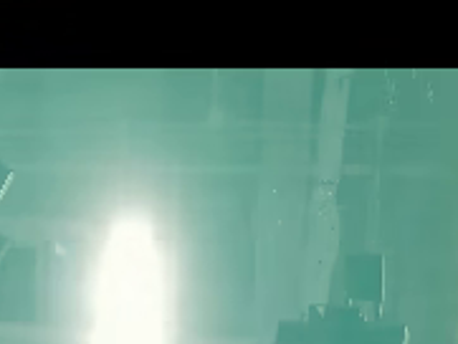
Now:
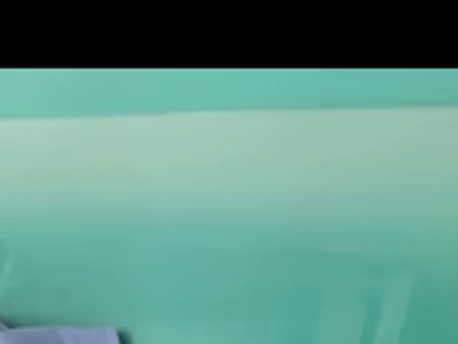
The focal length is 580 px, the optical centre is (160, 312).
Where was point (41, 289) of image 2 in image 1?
out of view
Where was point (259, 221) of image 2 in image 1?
out of view
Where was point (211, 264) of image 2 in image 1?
out of view
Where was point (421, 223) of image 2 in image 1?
out of view
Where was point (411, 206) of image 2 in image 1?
out of view
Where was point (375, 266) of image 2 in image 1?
out of view
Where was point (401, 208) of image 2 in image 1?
out of view
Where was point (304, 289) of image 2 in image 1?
out of view
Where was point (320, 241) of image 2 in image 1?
out of view
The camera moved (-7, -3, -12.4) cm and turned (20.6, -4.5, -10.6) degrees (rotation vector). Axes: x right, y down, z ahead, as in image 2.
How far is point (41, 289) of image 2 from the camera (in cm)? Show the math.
Same point in image 1: out of view, so can't triangulate
Depth by eye ≈ 62.3 cm
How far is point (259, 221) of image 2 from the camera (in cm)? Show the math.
Same point in image 1: out of view, so can't triangulate
Depth by eye ≈ 56.6 cm
